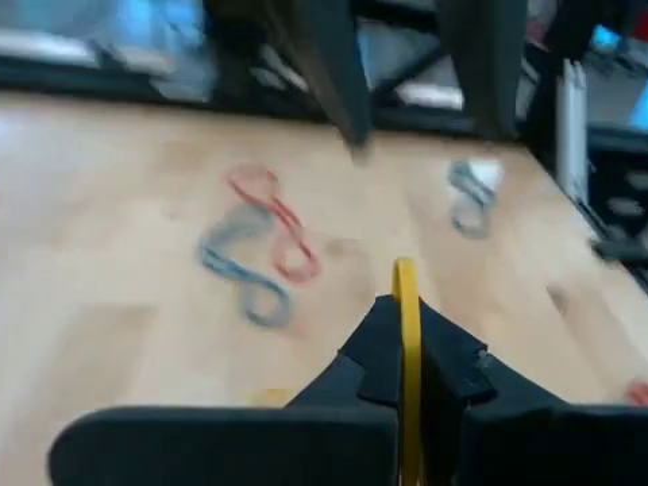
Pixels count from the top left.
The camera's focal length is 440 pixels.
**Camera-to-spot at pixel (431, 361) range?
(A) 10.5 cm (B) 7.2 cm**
B

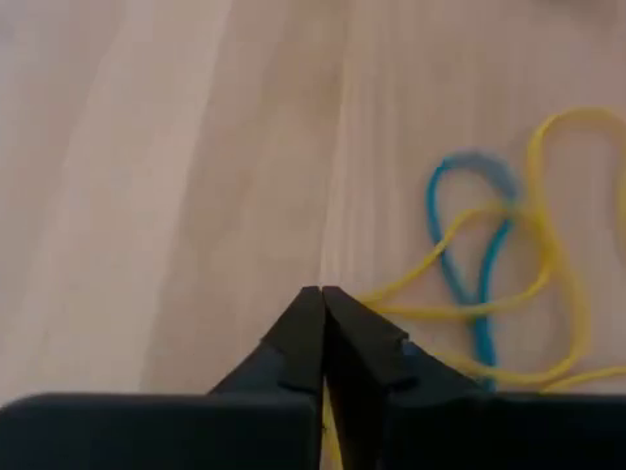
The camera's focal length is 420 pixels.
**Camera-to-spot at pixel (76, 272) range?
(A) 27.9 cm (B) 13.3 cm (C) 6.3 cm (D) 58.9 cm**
B

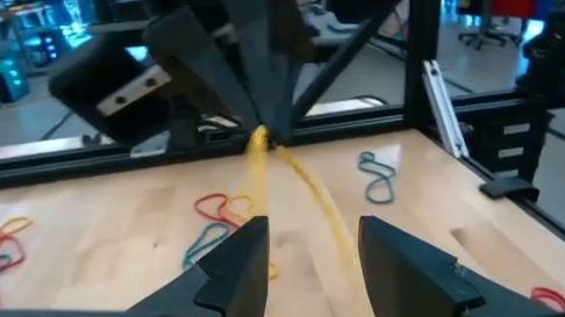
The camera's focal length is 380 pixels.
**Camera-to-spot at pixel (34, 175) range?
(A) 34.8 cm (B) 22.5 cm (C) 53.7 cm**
C

